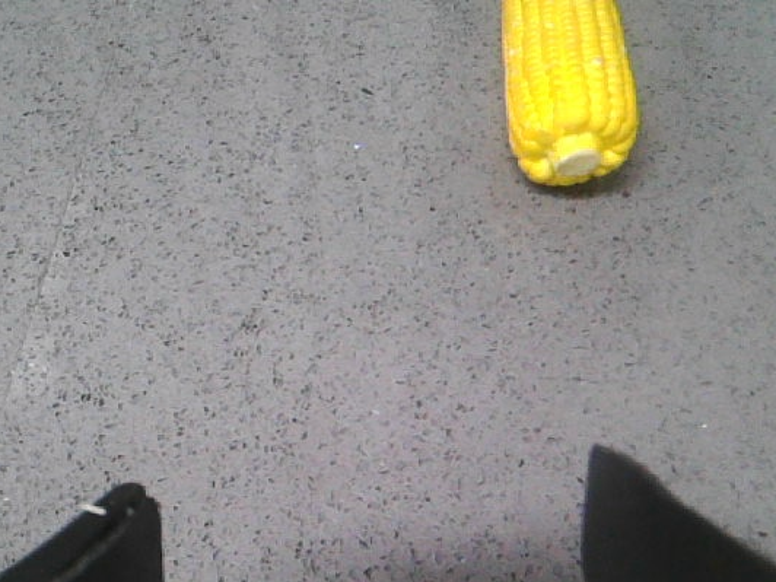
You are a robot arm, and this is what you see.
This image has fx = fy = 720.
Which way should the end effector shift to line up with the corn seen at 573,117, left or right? right
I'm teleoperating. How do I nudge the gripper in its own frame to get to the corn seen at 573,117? 76 mm right, 51 mm up and 188 mm forward
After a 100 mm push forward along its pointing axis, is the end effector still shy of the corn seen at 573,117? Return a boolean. true
